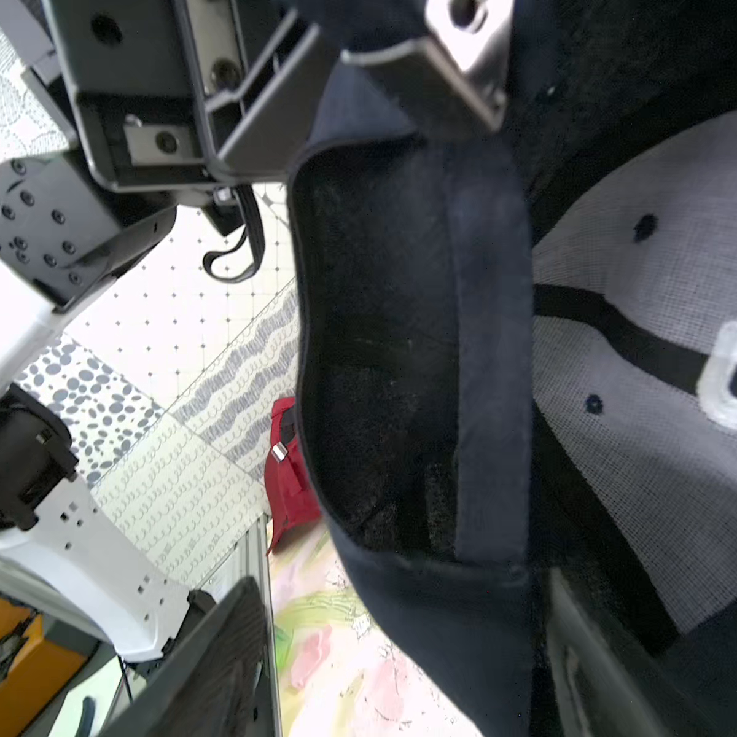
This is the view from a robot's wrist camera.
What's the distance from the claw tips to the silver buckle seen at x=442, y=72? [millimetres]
96 mm.
